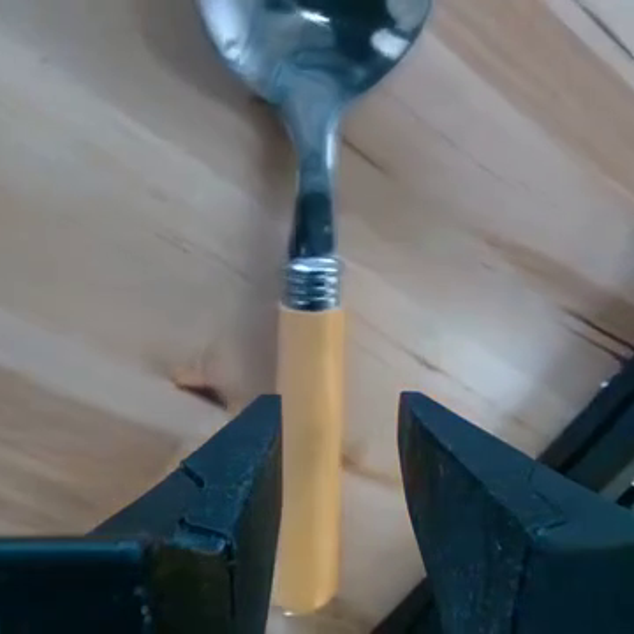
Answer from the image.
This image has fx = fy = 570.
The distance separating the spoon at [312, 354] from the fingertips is 2 cm.
